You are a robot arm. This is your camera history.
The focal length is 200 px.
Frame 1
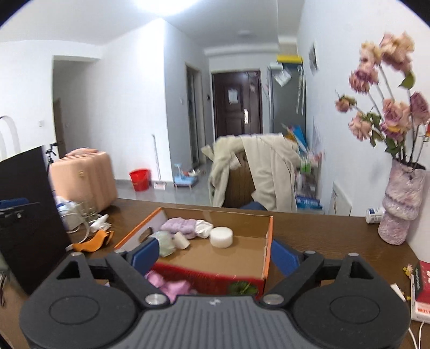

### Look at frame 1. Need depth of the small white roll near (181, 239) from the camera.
~0.48 metres.

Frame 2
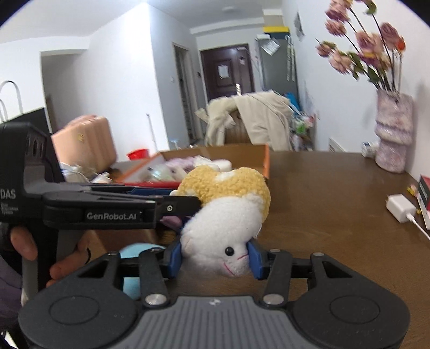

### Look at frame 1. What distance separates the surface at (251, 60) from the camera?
~3.64 metres.

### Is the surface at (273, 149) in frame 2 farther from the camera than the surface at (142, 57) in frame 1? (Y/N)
N.

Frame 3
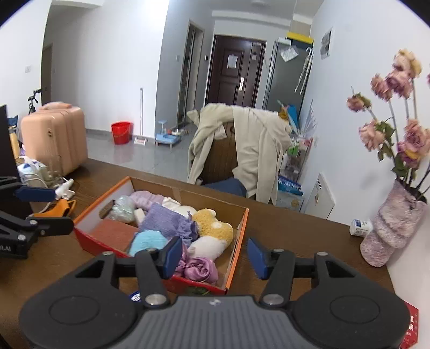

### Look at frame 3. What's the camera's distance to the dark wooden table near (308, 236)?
~0.49 metres.

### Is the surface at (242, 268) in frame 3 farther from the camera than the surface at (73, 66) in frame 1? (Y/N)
N.

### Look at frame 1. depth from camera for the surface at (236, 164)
~1.12 metres.

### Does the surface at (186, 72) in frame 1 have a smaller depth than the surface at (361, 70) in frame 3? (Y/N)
N.

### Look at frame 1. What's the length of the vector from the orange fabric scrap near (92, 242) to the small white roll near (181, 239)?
~0.28 metres.

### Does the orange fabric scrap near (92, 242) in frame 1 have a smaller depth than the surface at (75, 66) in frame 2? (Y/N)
Y.

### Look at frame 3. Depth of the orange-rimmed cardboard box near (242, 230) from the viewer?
~0.38 metres.

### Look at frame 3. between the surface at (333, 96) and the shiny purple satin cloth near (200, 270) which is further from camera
The surface at (333, 96).

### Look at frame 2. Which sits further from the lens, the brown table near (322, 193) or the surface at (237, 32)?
The surface at (237, 32).

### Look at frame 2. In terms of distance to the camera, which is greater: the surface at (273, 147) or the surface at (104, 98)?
The surface at (104, 98).

